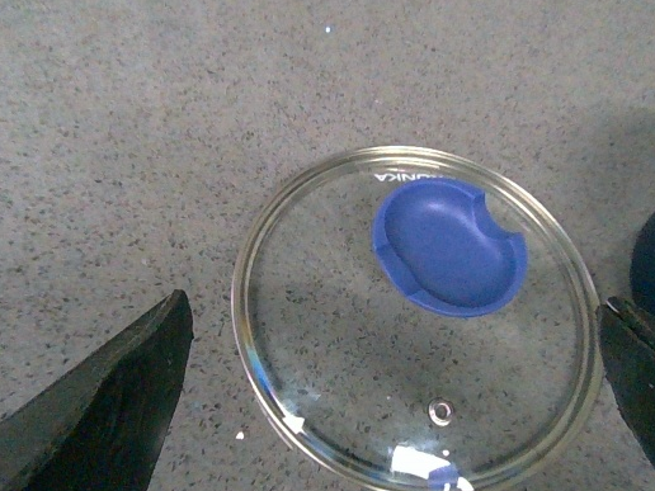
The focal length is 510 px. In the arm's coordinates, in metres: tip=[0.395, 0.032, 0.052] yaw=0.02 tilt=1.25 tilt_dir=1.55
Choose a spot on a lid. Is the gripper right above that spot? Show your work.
Lid: pixel (414, 319)
Where the gripper would land: (318, 472)
Error right in the image ≈ 0.040 m
Error up in the image ≈ 0.064 m
Image right, in the arm's axes = (cos(yaw), sin(yaw)) = (cos(0.02), sin(0.02)) = (1.000, 0.020)
Image up, in the arm's axes = (-sin(yaw), cos(yaw)) = (-0.020, 1.000)
Move = error right · image right + error up · image up = 0.040 · (1.000, 0.020) + 0.064 · (-0.020, 1.000) = (0.039, 0.065) m
Goal = tip + move = (0.395, 0.032) + (0.039, 0.065) = (0.434, 0.097) m
Length of the move = √(0.039² + 0.065²) = 0.076 m
Lined up (within 0.02 m)? 0.076 ≥ 0.02, so no
